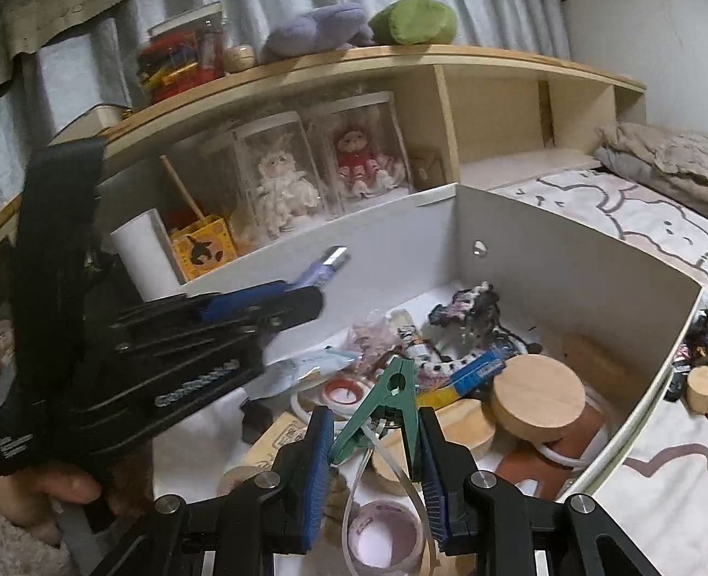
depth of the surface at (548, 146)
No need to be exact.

About 95 cm

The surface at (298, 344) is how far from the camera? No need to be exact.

About 32 cm

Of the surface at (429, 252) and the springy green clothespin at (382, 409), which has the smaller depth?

The springy green clothespin at (382, 409)

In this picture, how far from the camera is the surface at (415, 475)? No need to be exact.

About 9 cm

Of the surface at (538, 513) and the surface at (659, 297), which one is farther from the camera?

The surface at (659, 297)

